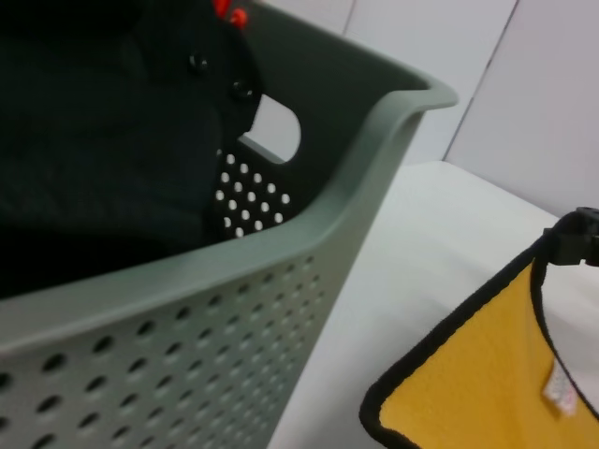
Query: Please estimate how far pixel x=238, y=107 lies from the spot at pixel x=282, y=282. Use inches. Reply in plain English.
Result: They're about 4.5 in apart.
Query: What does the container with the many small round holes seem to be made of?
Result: Plastic
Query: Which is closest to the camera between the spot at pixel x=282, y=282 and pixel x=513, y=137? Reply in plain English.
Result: It's the spot at pixel x=282, y=282.
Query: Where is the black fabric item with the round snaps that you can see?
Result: It is in the grey-green basket.
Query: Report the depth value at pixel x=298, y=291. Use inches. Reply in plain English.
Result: The depth is 7.4 in.
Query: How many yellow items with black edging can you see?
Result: You can see one yellow item with black edging.
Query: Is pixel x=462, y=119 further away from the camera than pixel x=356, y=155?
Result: Yes
